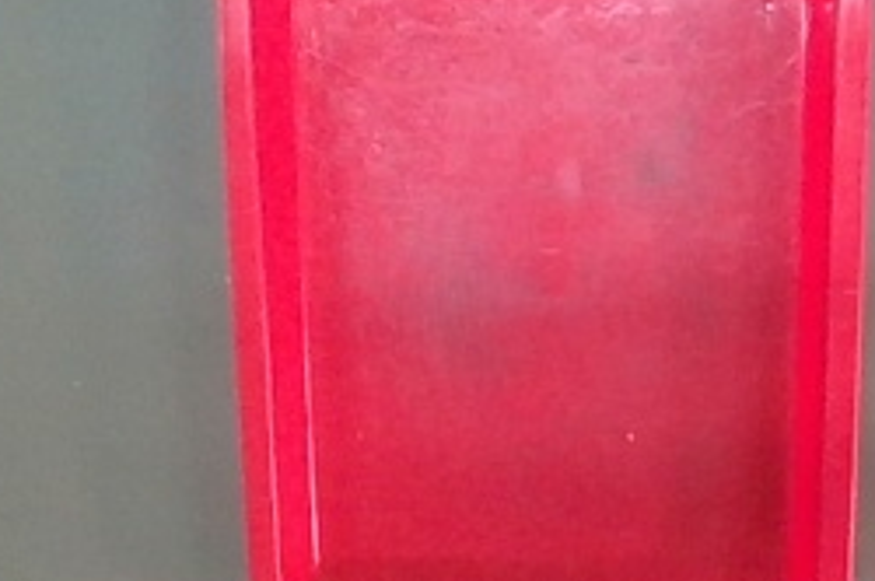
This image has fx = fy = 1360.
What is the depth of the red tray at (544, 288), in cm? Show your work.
Actual size ≈ 26.7 cm
Opposite edges: (232, 293), (866, 293)
Size in pixels = 866 - 232 = 634 px
Depth = focal length · actual size / size in pixels = 1360 · 26.7 / 634 = 57.3 cm
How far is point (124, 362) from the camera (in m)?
0.607
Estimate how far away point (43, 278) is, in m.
0.600
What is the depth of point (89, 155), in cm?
58.9
